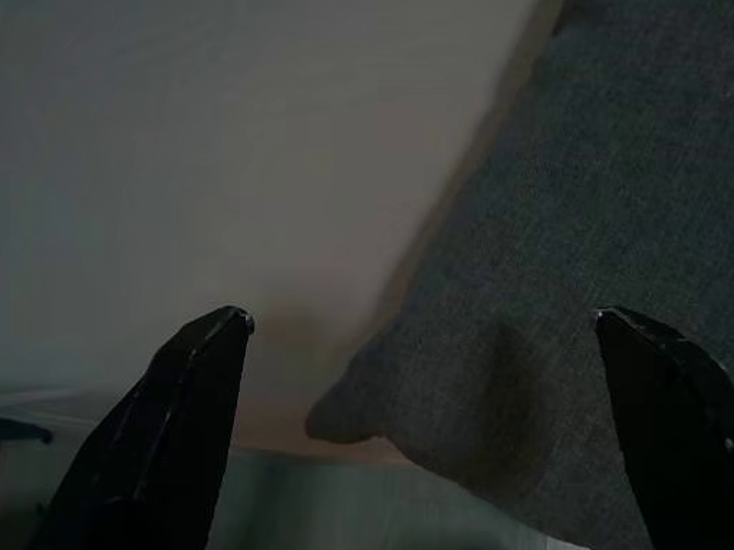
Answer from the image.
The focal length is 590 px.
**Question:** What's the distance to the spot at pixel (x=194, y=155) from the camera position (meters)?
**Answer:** 0.313 meters

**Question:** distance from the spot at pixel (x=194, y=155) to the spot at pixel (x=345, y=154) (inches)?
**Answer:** 3.3 inches

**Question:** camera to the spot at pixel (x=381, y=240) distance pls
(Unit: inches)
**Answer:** 10.6 inches

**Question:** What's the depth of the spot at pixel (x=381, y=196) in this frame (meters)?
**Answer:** 0.278 meters

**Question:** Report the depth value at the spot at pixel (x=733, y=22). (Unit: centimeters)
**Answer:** 16.5 centimeters

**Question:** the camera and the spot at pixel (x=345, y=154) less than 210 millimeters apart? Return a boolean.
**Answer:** false

